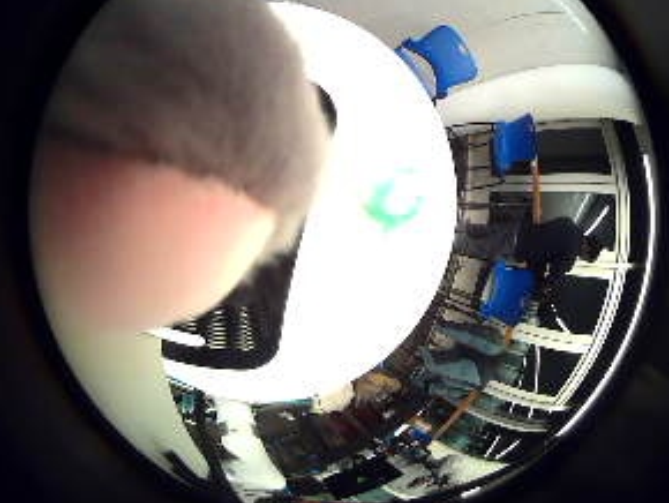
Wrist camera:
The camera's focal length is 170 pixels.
- viewer distance to point column 344, row 206 (cm): 34.3
- foreground pick, point column 494, row 243 vs point column 227, row 324: point column 227, row 324
- nearest pick (point column 268, row 335, point column 404, row 158): point column 268, row 335
- point column 437, row 139 depth (cm): 43.3
- distance camera to point column 478, row 257 (cm): 126.8
- 3D distance between point column 404, row 158 and point column 437, row 139 (cm): 20.4
